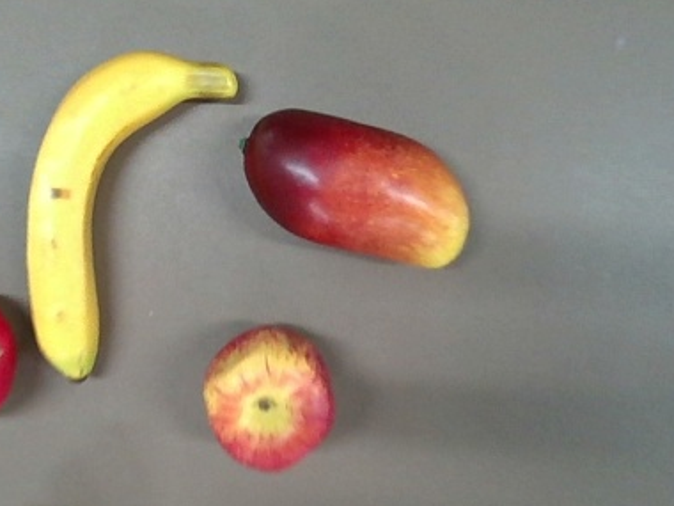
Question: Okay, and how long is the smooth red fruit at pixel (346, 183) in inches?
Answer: It's 4.6 in long.

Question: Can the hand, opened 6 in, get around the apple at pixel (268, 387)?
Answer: Yes

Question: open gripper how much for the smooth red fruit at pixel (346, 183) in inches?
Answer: Approximately 2.4 in.

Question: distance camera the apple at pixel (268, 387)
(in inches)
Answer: 13.5 in or so.

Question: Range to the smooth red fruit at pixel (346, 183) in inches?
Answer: Roughly 12.9 in.

